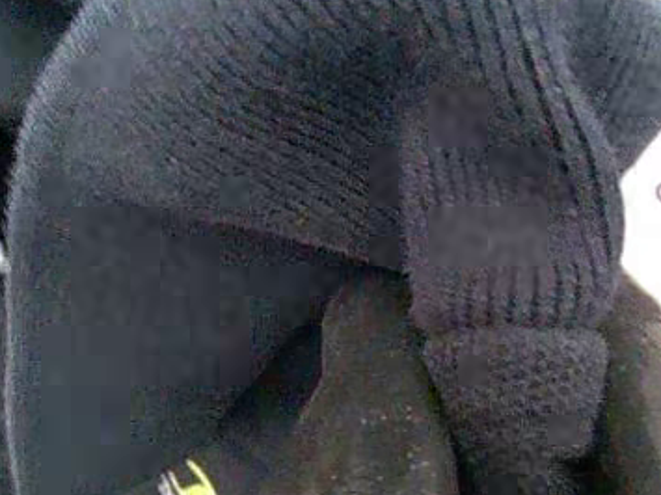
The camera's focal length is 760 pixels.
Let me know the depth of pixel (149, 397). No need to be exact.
About 11 cm.
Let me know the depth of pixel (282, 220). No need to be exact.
About 8 cm.
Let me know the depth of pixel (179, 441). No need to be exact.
About 13 cm.
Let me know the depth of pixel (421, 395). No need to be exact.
About 6 cm.
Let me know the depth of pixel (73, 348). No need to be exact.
About 10 cm.
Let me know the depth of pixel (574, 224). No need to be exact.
About 6 cm.
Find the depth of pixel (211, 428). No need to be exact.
About 12 cm.
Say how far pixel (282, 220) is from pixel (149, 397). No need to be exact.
About 5 cm.
